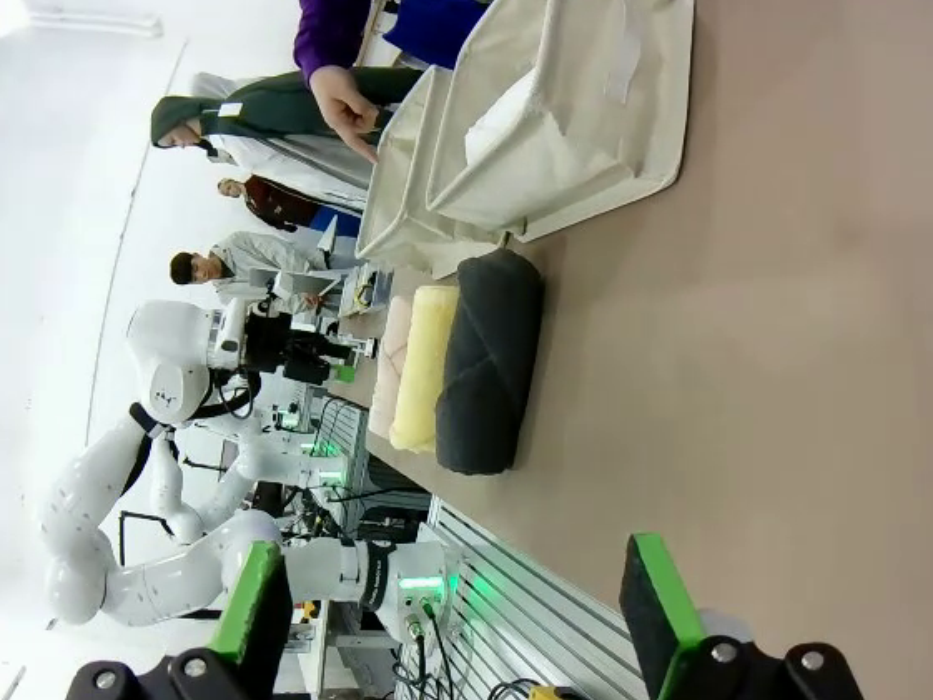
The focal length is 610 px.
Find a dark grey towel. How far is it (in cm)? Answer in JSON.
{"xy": [491, 350], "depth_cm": 56.3}
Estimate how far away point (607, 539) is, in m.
0.437
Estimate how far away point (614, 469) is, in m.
0.446
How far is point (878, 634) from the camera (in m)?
0.223
